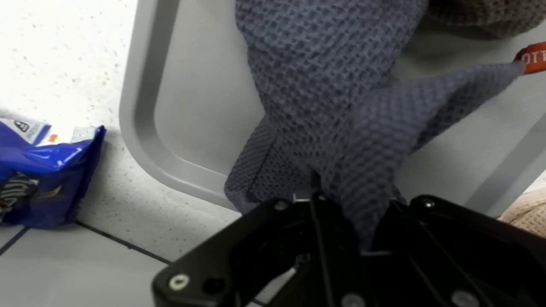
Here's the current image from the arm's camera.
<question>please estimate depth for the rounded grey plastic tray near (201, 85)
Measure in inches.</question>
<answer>9.0 inches.</answer>
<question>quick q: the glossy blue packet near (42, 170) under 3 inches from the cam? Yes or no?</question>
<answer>No.</answer>
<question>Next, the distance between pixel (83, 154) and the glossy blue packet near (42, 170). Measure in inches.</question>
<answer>1.1 inches.</answer>
